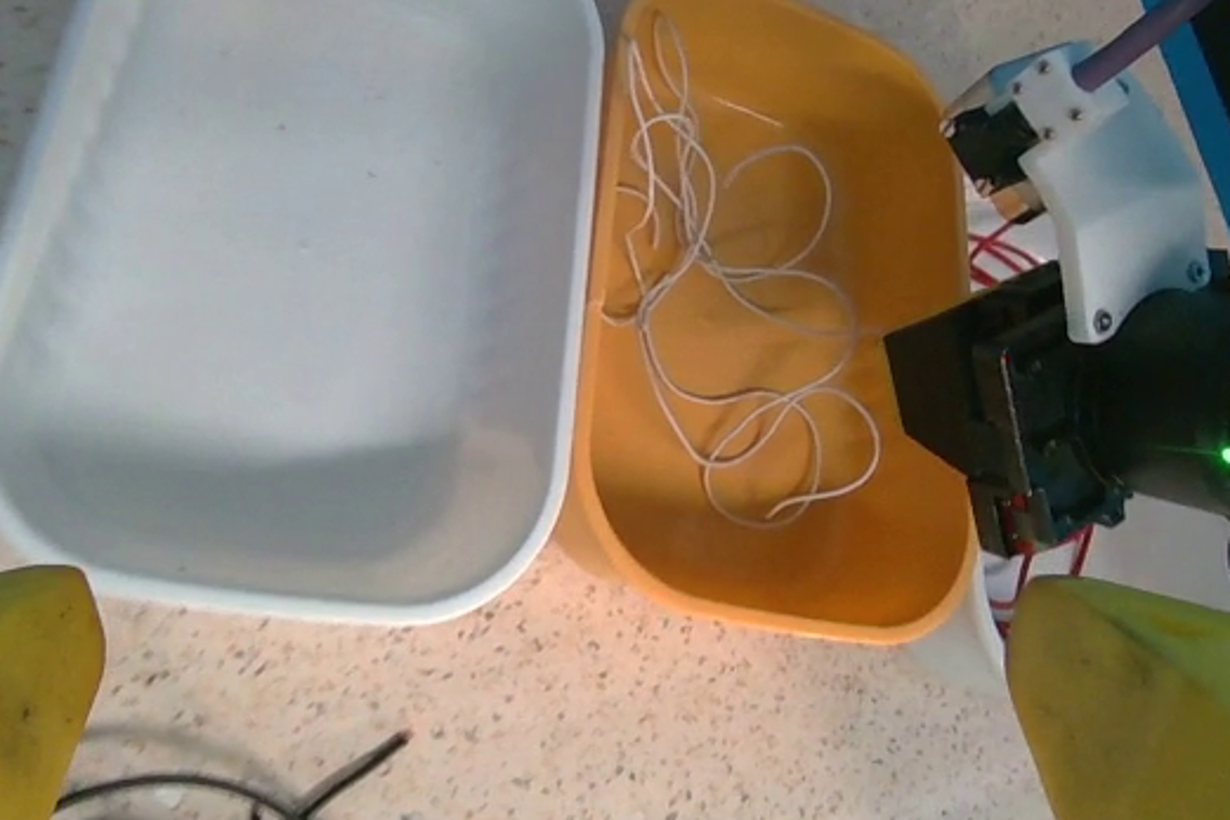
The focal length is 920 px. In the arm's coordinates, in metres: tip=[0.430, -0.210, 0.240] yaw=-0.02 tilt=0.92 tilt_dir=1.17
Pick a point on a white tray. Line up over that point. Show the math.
White tray: at (291, 218)
Where the gripper would land: (237, 630)
Gap right in the image ≈ 0.002 m
Gap up in the image ≈ 0.139 m
Image right, in the arm's axes = (cos(yaw), sin(yaw)) = (cos(-0.02), sin(-0.02)) = (1.000, -0.020)
Image up, in the arm's axes = (-sin(yaw), cos(yaw)) = (0.020, 1.000)
Move = gap right × image right + gap up × image up = 0.002 × (1.000, -0.020) + 0.139 × (0.020, 1.000) = (0.005, 0.139) m
New position = tip + move = (0.430, -0.210) + (0.005, 0.139) = (0.435, -0.071) m
Distance to move = √(0.005² + 0.139²) = 0.139 m
Lined up before moving (within 0.02 m)? 0.139 ≥ 0.02, so no
